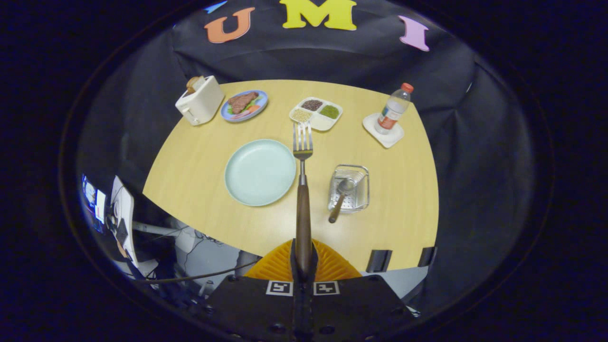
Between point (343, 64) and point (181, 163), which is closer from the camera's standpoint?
point (181, 163)

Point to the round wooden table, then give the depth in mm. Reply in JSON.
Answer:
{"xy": [199, 161], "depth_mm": 430}

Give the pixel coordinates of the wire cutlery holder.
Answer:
(349, 188)

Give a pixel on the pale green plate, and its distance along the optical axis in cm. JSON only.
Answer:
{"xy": [260, 172], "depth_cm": 41.1}

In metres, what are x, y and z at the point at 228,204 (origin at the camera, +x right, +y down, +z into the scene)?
(-0.220, 0.096, 0.374)

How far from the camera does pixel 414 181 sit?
1.282ft

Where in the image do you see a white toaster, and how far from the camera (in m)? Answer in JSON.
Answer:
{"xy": [200, 100], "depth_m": 0.390}

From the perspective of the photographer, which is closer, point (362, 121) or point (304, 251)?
point (304, 251)

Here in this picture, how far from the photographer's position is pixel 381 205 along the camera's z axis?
36.8cm

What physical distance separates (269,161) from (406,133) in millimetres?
502

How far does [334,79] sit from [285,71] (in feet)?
0.909

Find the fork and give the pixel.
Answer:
[302, 156]

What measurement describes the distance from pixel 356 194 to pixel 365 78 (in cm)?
70.7

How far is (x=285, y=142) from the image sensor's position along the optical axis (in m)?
0.462

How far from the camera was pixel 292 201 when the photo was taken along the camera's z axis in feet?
1.252

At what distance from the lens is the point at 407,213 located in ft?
1.155

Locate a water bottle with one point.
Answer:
[393, 109]

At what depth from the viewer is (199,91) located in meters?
0.370

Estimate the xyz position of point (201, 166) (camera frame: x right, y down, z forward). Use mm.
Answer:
(-361, -33, 423)

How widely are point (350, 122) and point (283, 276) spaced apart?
528 millimetres

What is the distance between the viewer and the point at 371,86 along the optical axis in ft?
2.138

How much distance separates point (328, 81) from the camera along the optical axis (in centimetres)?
69.0

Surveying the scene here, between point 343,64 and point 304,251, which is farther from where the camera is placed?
point 343,64
